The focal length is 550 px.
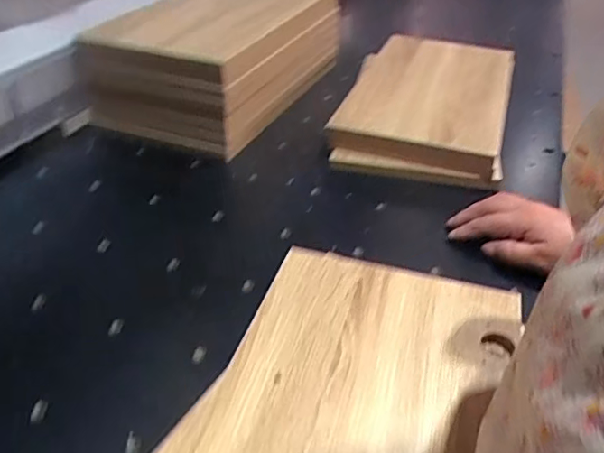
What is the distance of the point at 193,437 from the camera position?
342mm

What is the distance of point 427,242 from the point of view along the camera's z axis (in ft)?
1.764

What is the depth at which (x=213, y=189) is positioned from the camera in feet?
1.942

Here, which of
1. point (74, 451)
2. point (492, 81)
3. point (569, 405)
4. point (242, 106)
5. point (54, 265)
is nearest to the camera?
point (569, 405)

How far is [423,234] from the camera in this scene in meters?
0.547

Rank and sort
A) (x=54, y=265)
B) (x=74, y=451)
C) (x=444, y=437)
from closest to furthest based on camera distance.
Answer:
(x=444, y=437)
(x=74, y=451)
(x=54, y=265)

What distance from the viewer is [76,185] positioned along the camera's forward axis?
0.611 metres

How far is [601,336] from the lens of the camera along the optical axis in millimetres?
193

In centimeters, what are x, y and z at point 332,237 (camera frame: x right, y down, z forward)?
(3.1, 1.1, 54.2)

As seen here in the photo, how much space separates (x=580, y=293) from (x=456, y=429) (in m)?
0.154

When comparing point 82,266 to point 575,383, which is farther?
point 82,266

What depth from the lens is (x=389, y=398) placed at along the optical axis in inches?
14.17

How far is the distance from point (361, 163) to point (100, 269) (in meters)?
0.299

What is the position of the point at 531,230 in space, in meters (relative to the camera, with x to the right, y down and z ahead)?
(0.211, 0.004, 0.493)

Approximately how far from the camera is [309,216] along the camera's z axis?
57.2 cm

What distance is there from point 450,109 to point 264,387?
1.509 ft

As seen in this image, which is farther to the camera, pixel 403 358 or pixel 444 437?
pixel 403 358

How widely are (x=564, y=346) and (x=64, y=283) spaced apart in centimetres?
41.3

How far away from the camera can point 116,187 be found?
24.03 inches

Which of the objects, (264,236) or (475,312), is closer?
(475,312)

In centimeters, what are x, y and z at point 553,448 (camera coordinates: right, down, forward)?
(9.0, 7.9, 19.0)

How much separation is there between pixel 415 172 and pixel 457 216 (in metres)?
0.085

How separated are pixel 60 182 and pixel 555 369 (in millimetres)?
550
